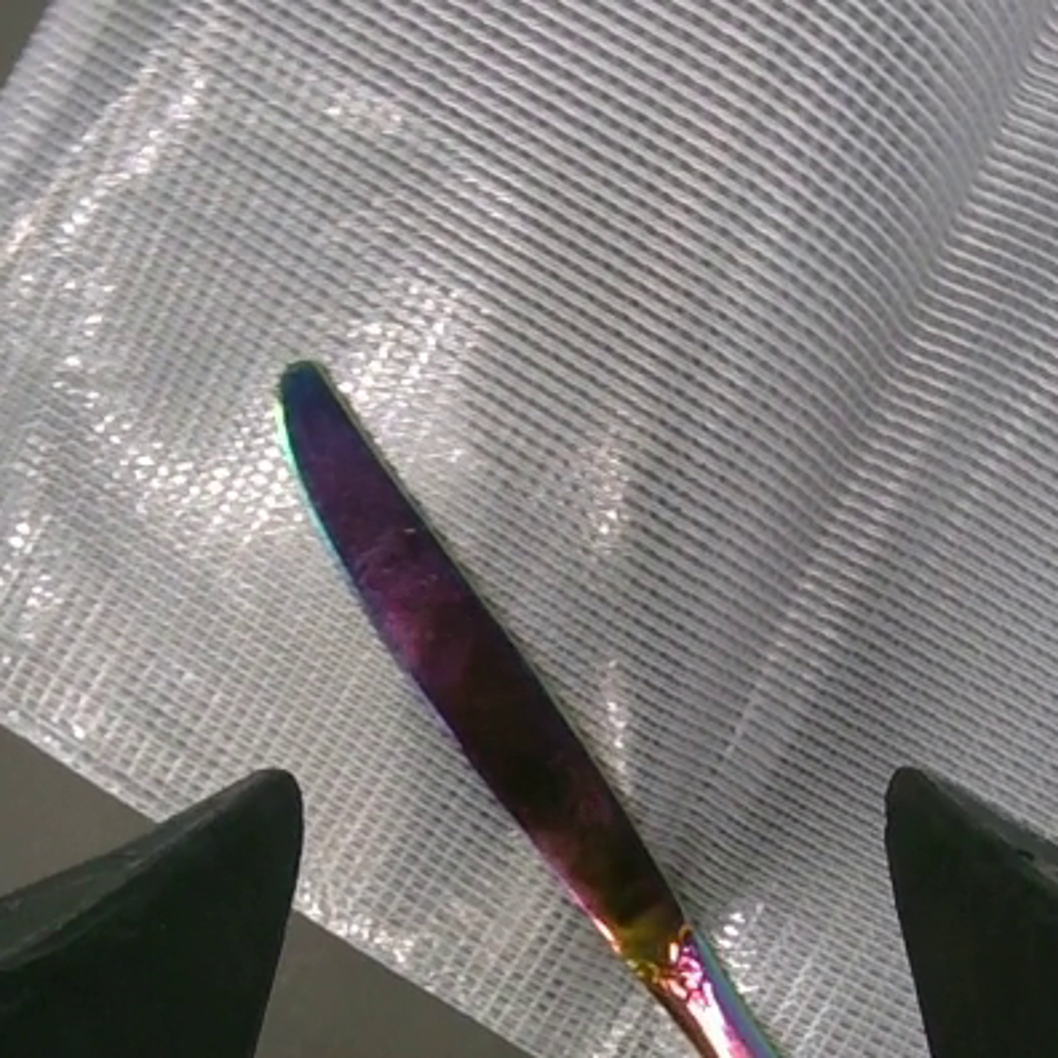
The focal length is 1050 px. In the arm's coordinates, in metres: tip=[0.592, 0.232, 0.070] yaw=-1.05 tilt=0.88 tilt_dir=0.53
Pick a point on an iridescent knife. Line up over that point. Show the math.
Iridescent knife: at (431, 615)
Spot straight below the gripper: (595, 764)
Error right in the image: about -0.029 m
Error up in the image: about 0.027 m
Image right, in the arm's axes = (cos(yaw), sin(yaw)) = (cos(-1.05), sin(-1.05)) = (0.498, -0.867)
Image up, in the arm's axes = (-sin(yaw), cos(yaw)) = (0.867, 0.498)
Move = error right * image right + error up * image up = -0.029 * (0.498, -0.867) + 0.027 * (0.867, 0.498) = (0.009, 0.039) m
Target = tip + move = (0.592, 0.232) + (0.009, 0.039) = (0.601, 0.271) m
Length of the move = sqrt(0.009^2 + 0.039^2) = 0.040 m
Already lined up (within 0.02 m)? 0.040 >= 0.02, so no
